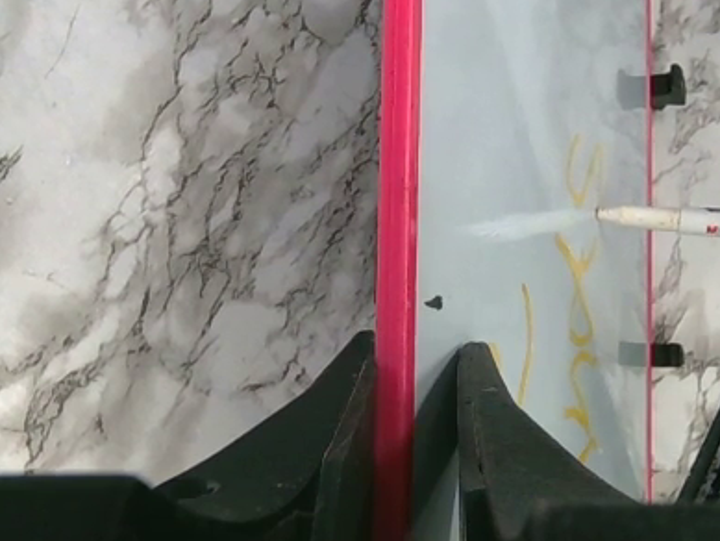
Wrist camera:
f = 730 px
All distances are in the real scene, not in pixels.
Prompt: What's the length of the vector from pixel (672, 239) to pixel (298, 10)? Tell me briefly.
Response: Estimated: 0.25 metres.

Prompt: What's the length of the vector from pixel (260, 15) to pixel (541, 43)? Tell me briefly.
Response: Estimated: 0.18 metres.

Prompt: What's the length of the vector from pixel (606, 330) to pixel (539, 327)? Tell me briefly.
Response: Estimated: 0.09 metres.

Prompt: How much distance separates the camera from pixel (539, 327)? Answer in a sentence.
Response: It's about 0.19 metres away.

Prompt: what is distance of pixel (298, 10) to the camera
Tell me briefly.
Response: Close to 0.35 metres.

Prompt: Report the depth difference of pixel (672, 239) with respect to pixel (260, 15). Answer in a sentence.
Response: The gap is 0.07 metres.

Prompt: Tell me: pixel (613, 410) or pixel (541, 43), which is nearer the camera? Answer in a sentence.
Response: Pixel (541, 43) is in front.

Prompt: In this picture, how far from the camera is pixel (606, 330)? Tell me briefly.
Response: Approximately 0.26 metres.

